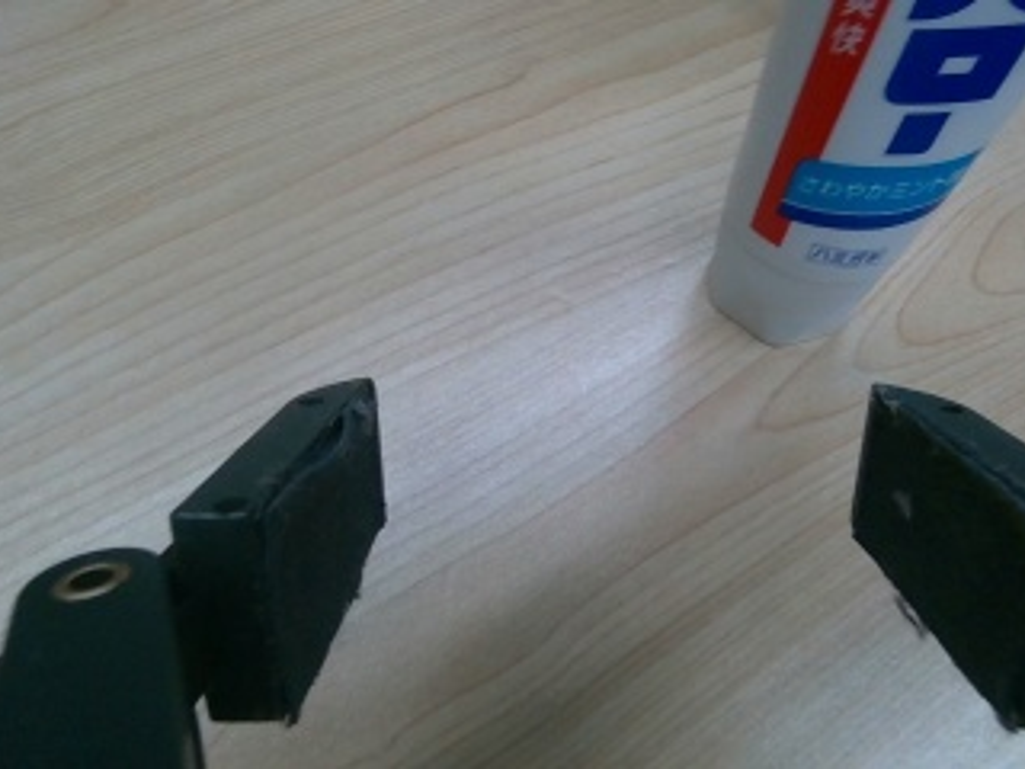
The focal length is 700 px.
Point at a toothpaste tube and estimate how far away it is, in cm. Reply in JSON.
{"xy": [901, 78], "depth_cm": 10.5}
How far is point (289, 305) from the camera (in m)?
0.164
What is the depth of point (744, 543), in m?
0.141
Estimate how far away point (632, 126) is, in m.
0.201
